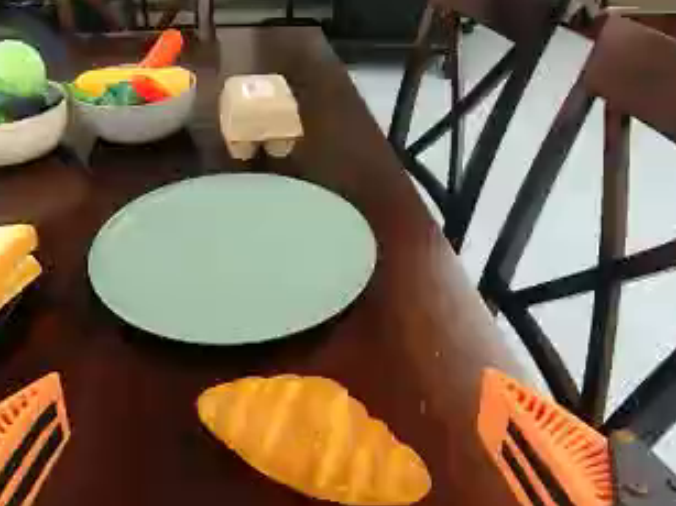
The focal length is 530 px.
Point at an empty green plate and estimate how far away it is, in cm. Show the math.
Location: (234, 284)
Endpoints: (88, 272), (375, 246)
Apparent size = √((375 − 88)² + (272 − 246)²) = 288 px
Physical size ≈ 25.0 cm
Distance = focal length × physical size ÷ apparent size = 530 × 25.0 ÷ 288 = 46.0 cm
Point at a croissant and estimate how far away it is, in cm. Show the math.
Location: (315, 441)
Endpoints: (228, 383), (415, 500)
Apparent size = √((415 − 228)² + (500 − 383)²) = 221 px
Physical size ≈ 12.4 cm
Distance = focal length × physical size ÷ apparent size = 530 × 12.4 ÷ 221 = 29.7 cm
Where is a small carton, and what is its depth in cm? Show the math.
Location: (256, 117)
Endpoints: (218, 119), (299, 114)
Apparent size = √((299 − 218)² + (119 − 114)²) = 81 px
Physical size ≈ 9.7 cm
Distance = focal length × physical size ÷ apparent size = 530 × 9.7 ÷ 81 = 63.5 cm
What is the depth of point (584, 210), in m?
1.91
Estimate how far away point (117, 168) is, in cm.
63.0
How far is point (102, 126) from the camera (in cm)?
64.0
